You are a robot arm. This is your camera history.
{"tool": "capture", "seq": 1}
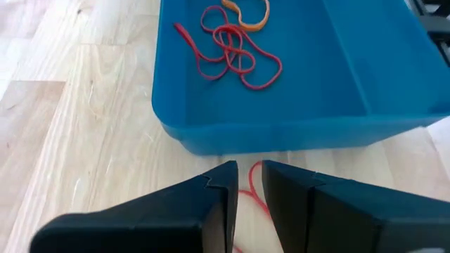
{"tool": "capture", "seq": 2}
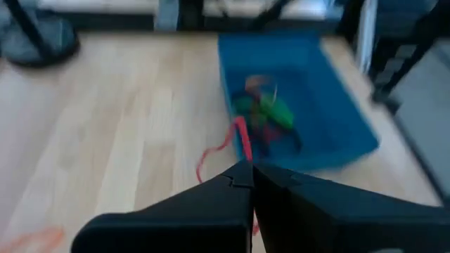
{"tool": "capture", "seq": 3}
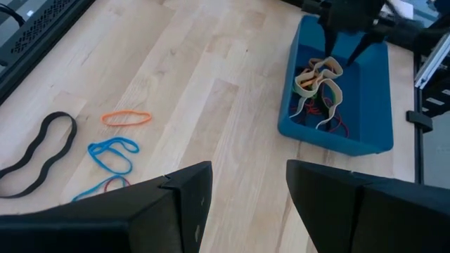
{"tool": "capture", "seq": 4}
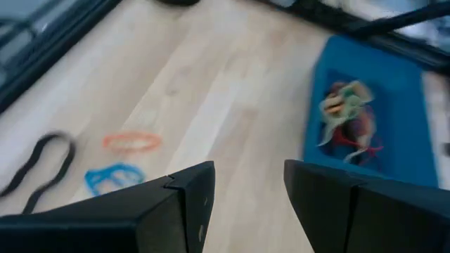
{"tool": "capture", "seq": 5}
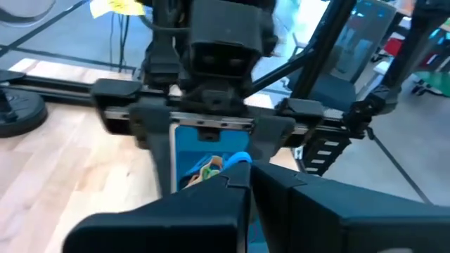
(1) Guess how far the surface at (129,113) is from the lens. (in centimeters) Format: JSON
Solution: {"answer_cm": 15.8}
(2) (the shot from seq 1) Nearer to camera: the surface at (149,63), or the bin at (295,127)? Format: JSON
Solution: {"answer": "bin at (295,127)"}
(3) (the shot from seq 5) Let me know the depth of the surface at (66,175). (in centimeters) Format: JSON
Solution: {"answer_cm": 40.6}
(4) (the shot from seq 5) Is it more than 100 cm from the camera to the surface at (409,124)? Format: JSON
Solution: {"answer": true}
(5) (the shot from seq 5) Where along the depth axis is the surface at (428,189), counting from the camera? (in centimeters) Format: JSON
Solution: {"answer_cm": 190.4}
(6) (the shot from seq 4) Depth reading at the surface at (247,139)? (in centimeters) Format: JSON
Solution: {"answer_cm": 37.3}
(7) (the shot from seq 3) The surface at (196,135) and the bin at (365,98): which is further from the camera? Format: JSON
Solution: {"answer": "bin at (365,98)"}
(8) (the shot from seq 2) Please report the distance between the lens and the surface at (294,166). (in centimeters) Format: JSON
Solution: {"answer_cm": 28.0}
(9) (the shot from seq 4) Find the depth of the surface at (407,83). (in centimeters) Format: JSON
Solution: {"answer_cm": 43.1}
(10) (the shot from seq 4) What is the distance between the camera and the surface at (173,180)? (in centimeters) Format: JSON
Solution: {"answer_cm": 7.3}
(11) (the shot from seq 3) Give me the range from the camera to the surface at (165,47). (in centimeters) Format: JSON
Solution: {"answer_cm": 45.2}
